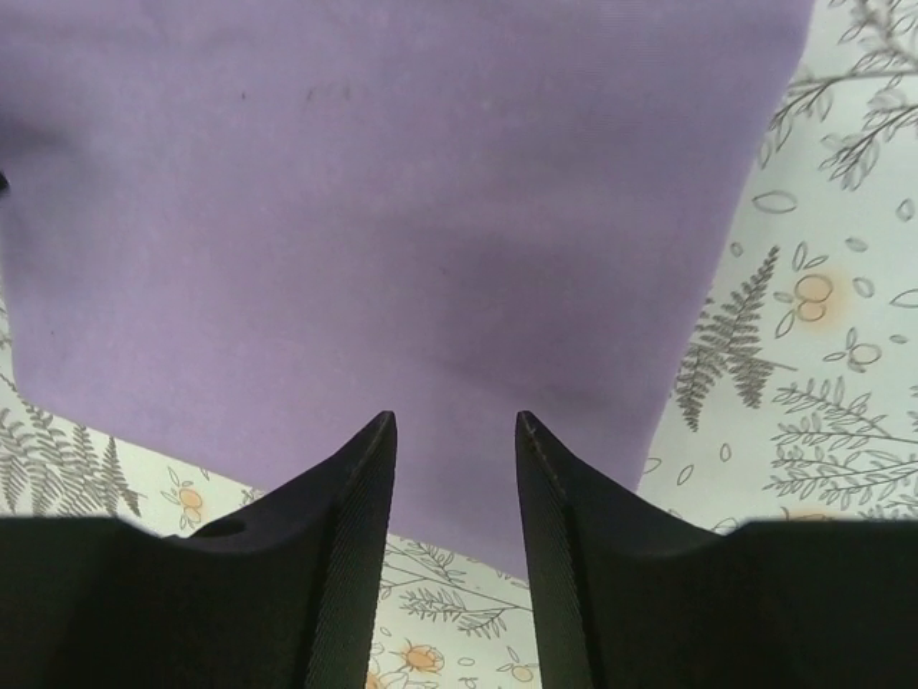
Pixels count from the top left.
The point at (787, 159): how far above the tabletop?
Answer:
0.0 centimetres
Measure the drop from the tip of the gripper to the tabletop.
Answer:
4.8 centimetres
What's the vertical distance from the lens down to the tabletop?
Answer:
17.2 centimetres
